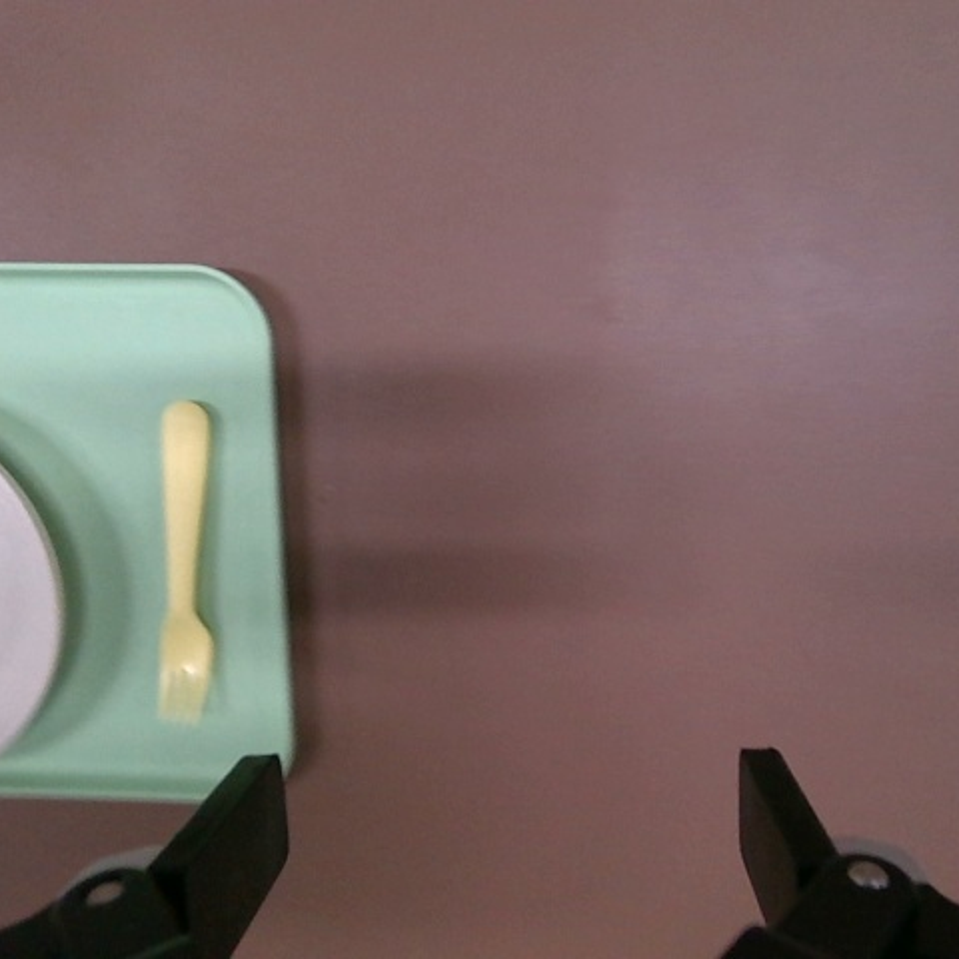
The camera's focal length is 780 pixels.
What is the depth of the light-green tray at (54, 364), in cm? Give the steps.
Real size ≈ 26.8 cm
Opposite edges: (99, 266), (112, 795)
Size in the image = √((112 − 99)² + (795 − 266)²) = 529 px
Depth = focal length × real size / size in the image = 780 × 26.8 / 529 = 39.5 cm
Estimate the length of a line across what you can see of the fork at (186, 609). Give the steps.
Real size ≈ 16.3 cm
Opposite edges: (185, 722), (189, 402)
Size in the image = √((189 − 185)² + (722 − 402)²) = 320 px
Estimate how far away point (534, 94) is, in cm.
33.4
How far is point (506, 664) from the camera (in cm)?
38.2
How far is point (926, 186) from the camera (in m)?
0.335
